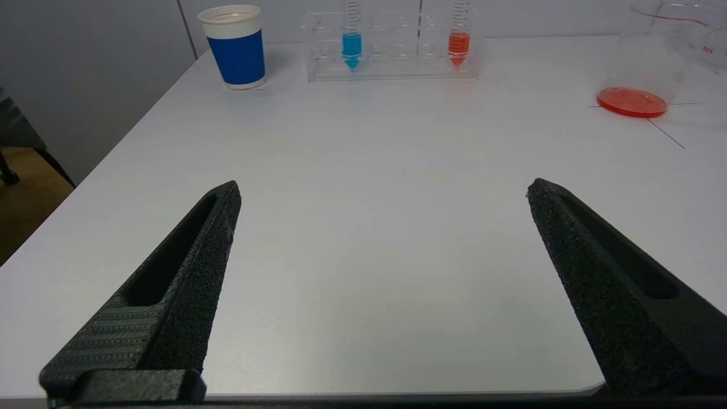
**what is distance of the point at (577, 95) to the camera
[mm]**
461 mm

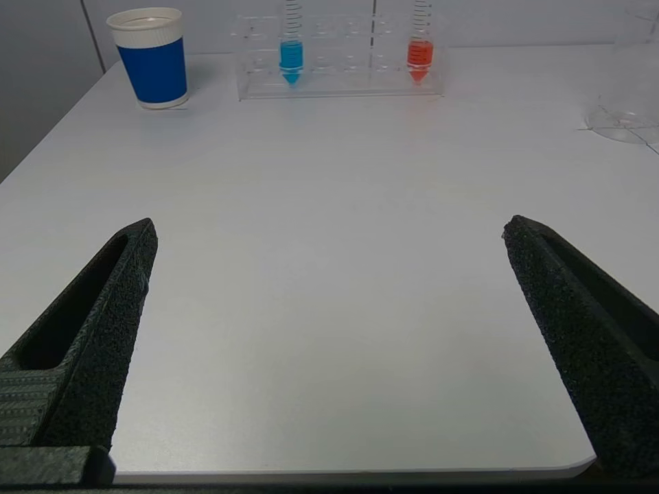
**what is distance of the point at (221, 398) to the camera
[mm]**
236 mm

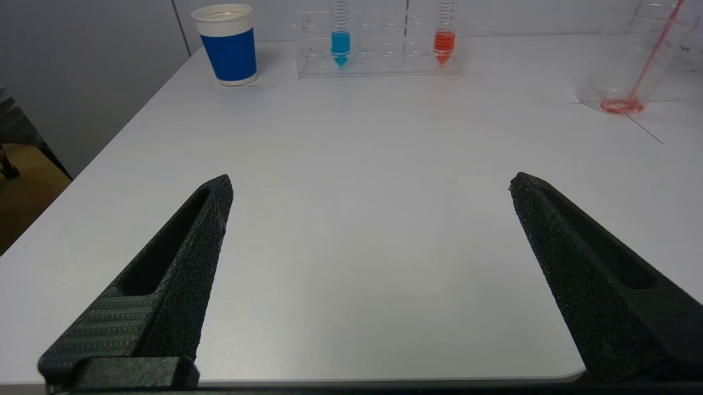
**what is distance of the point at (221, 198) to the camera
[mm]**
108 mm

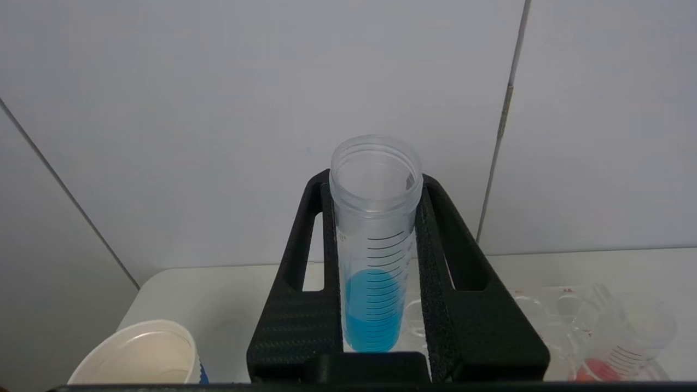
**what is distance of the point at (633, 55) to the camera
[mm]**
257 mm

